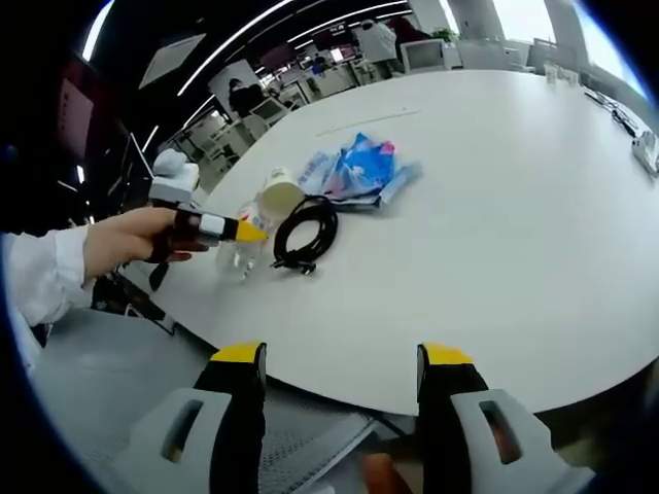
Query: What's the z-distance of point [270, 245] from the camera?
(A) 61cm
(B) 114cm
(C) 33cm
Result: C
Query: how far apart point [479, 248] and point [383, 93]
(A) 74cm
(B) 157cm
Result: A
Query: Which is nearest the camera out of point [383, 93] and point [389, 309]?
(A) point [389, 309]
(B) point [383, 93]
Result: A
